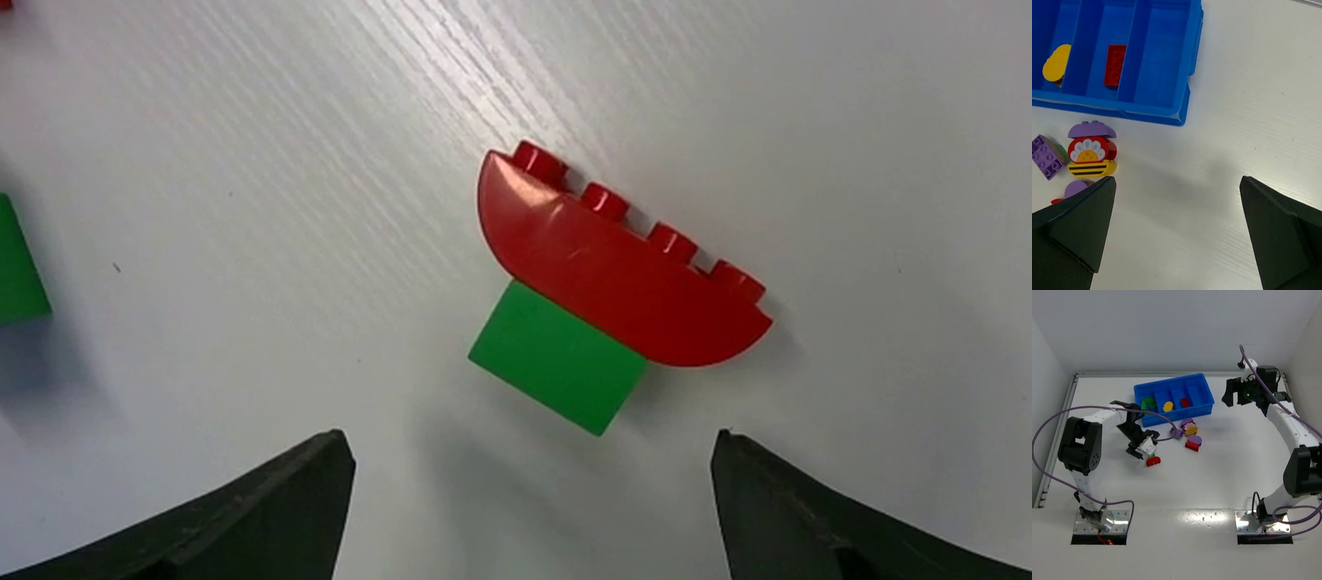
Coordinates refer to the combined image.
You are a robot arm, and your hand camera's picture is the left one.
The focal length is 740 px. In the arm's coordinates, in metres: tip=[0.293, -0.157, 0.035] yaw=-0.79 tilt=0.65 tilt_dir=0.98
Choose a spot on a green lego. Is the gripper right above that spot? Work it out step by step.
Green lego: at (560, 356)
Going straight down, the gripper lands at: (556, 407)
Error right in the image ≈ 0.006 m
Error up in the image ≈ 0.021 m
Image right, in the arm's axes = (cos(yaw), sin(yaw)) = (cos(-0.79), sin(-0.79)) = (0.704, -0.710)
Image up, in the arm's axes = (-sin(yaw), cos(yaw)) = (0.710, 0.704)
Move = error right · image right + error up · image up = 0.006 · (0.704, -0.710) + 0.021 · (0.710, 0.704) = (0.019, 0.011) m
Goal = tip + move = (0.293, -0.157) + (0.019, 0.011) = (0.312, -0.146) m
Length of the move = √(0.019² + 0.011²) = 0.022 m
Lined up (within 0.02 m)? 0.022 ≥ 0.02, so no
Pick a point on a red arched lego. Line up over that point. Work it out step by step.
Red arched lego: at (613, 269)
Going straight down, the gripper lands at: (556, 407)
Error right in the image ≈ 0.017 m
Error up in the image ≈ 0.037 m
Image right, in the arm's axes = (cos(yaw), sin(yaw)) = (cos(-0.79), sin(-0.79)) = (0.704, -0.710)
Image up, in the arm's axes = (-sin(yaw), cos(yaw)) = (0.710, 0.704)
Move = error right · image right + error up · image up = 0.017 · (0.704, -0.710) + 0.037 · (0.710, 0.704) = (0.038, 0.014) m
Goal = tip + move = (0.293, -0.157) + (0.038, 0.014) = (0.331, -0.143) m
Length of the move = √(0.038² + 0.014²) = 0.040 m
Lined up already (within 0.02 m)? 0.040 ≥ 0.02, so no
